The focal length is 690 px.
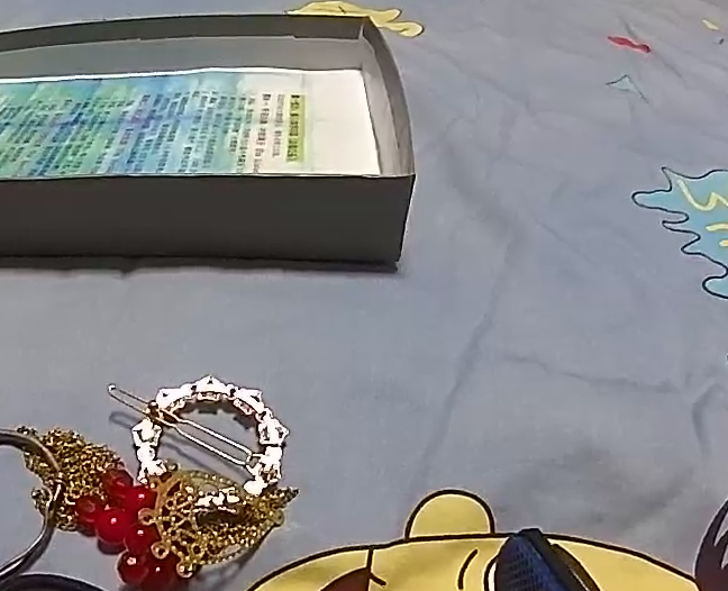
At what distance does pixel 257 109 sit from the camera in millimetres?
348

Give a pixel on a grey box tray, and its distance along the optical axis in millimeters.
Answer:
(74, 227), 231 millimeters

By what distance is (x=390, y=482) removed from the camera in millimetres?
179

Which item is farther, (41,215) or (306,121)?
(306,121)

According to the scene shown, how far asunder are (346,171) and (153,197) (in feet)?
0.329

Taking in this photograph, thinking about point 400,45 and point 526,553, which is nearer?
point 526,553

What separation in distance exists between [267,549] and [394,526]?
0.109ft

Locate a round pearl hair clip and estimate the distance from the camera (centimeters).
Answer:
(220, 432), 18.6 centimeters

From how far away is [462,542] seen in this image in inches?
6.73

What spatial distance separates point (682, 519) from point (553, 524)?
0.139 feet

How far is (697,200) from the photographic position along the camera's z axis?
12.69 inches

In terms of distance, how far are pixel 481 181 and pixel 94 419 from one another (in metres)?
0.199

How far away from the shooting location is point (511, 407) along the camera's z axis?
7.88 inches

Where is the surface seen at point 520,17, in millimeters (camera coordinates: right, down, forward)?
(139, -229, 536)

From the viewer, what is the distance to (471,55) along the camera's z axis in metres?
0.440

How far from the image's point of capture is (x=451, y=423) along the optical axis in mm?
194

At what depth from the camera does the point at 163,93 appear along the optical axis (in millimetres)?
359

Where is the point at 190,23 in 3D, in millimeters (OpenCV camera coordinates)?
(-93, -159, 369)

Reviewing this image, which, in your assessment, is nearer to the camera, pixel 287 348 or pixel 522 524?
pixel 522 524
